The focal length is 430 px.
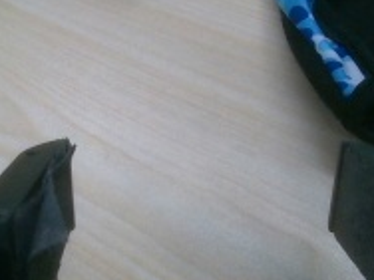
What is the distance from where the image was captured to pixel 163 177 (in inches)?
5.63

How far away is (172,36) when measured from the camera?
0.17 meters

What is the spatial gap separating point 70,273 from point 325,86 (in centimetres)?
9.9

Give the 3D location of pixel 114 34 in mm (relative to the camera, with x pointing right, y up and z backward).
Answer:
(-30, 43, -176)

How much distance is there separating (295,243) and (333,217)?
1.9 cm

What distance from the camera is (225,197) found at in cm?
13.7

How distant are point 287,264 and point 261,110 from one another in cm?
5.3

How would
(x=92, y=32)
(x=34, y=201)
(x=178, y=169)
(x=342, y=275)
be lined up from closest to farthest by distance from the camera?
(x=34, y=201)
(x=342, y=275)
(x=178, y=169)
(x=92, y=32)

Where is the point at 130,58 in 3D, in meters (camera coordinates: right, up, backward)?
(-0.023, 0.032, -0.169)

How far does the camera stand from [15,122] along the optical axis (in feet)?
0.53

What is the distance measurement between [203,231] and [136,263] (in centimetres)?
2.3

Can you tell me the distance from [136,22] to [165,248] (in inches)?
3.76

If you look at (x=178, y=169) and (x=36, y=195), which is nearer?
(x=36, y=195)

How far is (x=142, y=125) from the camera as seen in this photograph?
0.15 meters

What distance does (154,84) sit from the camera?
0.16 meters

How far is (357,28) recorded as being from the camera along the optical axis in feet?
0.48

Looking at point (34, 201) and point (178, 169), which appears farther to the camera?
point (178, 169)

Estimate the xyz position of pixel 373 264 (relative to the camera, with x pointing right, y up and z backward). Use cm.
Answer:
(3.6, -2.5, -8.6)

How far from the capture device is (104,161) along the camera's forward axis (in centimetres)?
14.8

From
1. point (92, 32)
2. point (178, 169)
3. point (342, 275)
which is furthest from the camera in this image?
point (92, 32)

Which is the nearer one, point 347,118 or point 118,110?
point 347,118

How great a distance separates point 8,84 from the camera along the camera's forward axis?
6.69 inches

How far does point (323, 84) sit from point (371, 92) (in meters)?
0.02
